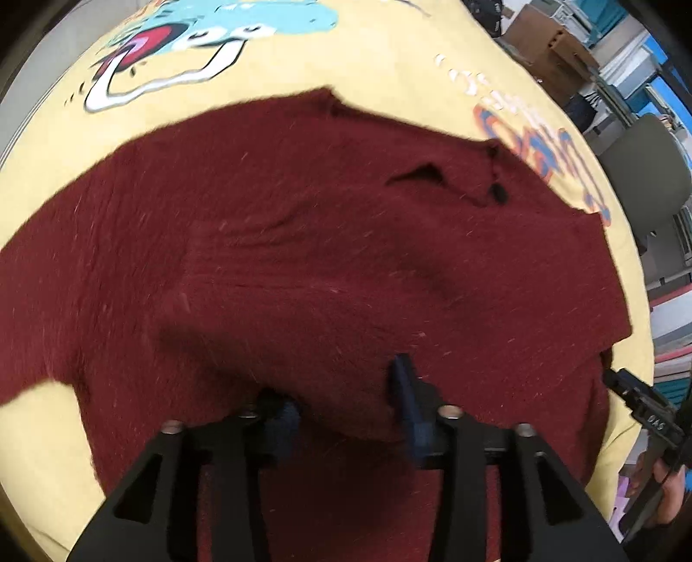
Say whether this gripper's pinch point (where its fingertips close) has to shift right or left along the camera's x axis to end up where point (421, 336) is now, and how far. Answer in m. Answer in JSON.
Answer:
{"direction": "right", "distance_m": 0.038}

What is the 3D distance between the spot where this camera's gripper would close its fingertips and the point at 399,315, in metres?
0.04

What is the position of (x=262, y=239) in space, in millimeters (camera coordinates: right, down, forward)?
(-41, -25, 123)

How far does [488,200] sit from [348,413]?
0.17m

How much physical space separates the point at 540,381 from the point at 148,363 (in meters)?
0.24

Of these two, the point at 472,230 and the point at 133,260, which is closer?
the point at 133,260

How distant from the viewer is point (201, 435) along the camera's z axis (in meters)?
0.06

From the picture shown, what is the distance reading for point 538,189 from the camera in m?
0.20

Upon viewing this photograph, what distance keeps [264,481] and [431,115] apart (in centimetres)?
29.5

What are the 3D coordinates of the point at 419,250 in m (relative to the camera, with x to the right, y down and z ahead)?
(0.040, -0.022, 0.142)

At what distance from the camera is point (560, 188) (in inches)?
8.99

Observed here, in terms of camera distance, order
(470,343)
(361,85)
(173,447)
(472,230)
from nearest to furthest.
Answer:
(173,447)
(470,343)
(472,230)
(361,85)

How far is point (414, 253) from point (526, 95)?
1.752ft

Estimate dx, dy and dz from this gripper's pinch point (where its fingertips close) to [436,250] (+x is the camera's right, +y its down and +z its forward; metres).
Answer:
(0.051, -0.058, 0.015)

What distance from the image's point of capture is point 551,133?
0.952 feet

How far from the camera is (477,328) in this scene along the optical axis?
0.464 ft

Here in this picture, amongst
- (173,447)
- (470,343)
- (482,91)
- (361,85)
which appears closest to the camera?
(173,447)

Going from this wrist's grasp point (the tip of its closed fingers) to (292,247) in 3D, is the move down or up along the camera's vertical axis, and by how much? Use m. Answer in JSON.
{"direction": "up", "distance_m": 0.056}

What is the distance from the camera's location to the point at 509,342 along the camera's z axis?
145 mm

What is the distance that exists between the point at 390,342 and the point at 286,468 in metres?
0.08

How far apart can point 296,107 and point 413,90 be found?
5.72 inches

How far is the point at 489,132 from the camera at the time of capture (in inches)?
8.52

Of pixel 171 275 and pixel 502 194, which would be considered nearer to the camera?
pixel 171 275

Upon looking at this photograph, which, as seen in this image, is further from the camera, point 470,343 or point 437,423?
point 470,343

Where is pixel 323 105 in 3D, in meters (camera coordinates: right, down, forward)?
(-0.017, -0.125, 0.147)

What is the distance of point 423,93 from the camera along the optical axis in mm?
211

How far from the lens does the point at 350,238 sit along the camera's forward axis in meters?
0.13
